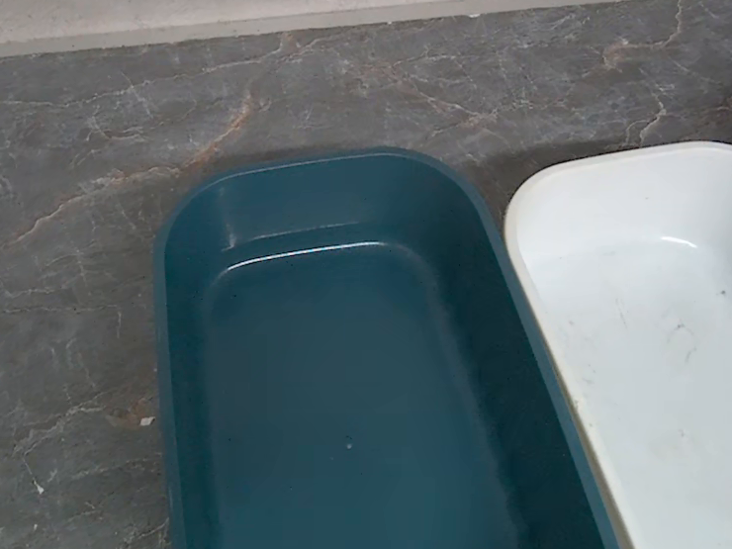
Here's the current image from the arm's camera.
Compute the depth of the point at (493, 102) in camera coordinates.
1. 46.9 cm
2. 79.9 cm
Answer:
1.
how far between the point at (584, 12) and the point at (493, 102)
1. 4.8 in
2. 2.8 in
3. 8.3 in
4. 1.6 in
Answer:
1.
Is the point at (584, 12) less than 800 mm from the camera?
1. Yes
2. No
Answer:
1.
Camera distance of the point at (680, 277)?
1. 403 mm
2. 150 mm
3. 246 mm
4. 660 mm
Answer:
1.
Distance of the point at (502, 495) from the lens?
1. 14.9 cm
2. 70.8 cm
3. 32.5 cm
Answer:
3.
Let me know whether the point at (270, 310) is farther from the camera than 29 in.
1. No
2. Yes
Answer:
1.
